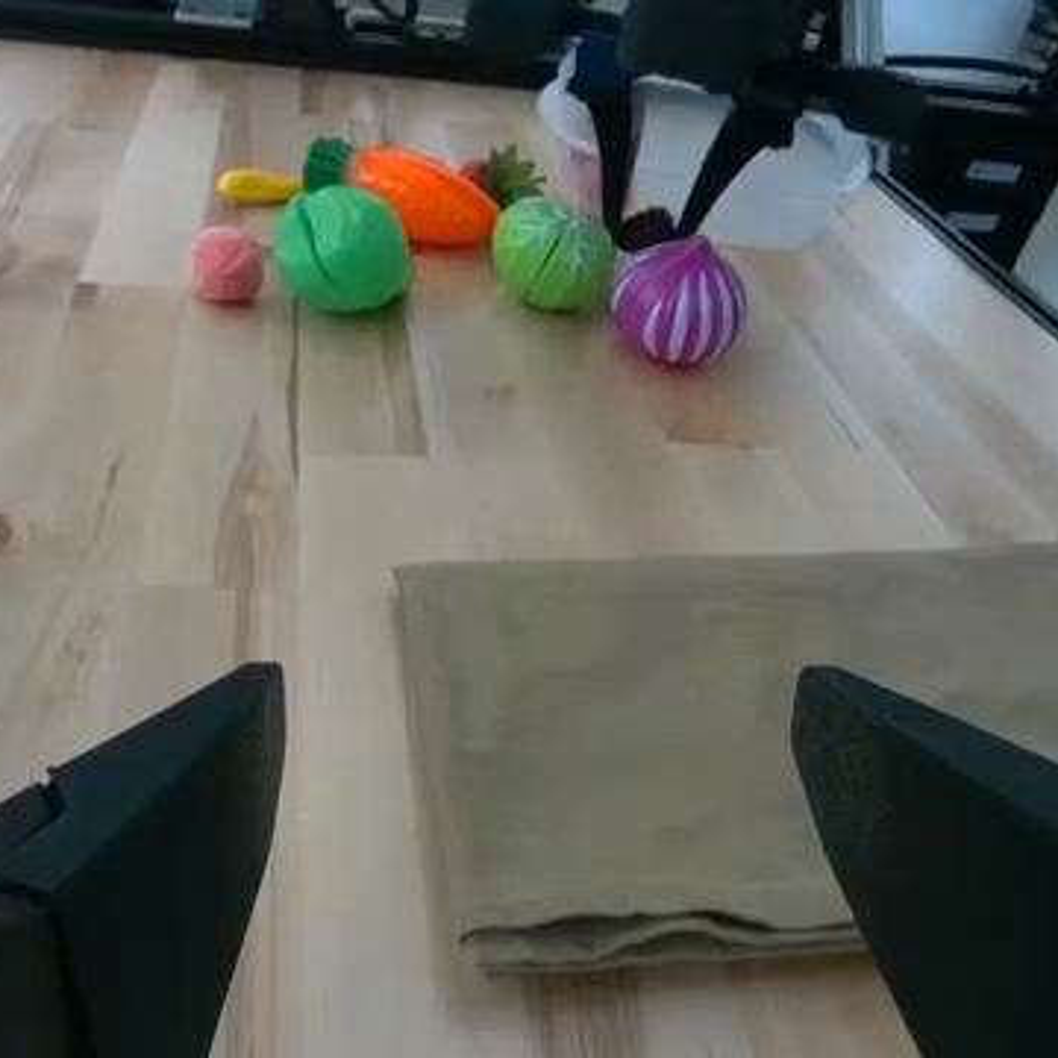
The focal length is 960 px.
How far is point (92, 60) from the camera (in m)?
0.561
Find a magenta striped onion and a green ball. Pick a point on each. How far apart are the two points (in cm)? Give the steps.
Magenta striped onion: pixel (680, 304), depth: about 35.9 cm
Green ball: pixel (342, 251), depth: about 35.1 cm
Difference across the image: about 12.8 cm
Depth difference = 35.9 - 35.1 = 0.8 cm
Distance = sqrt(difference across the image^2 + depth difference^2) = sqrt(12.8^2 + 0.8^2) = 12.8 cm
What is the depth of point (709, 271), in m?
0.360
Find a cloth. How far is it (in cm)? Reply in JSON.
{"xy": [598, 671], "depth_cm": 25.0}
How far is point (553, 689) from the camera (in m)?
0.243
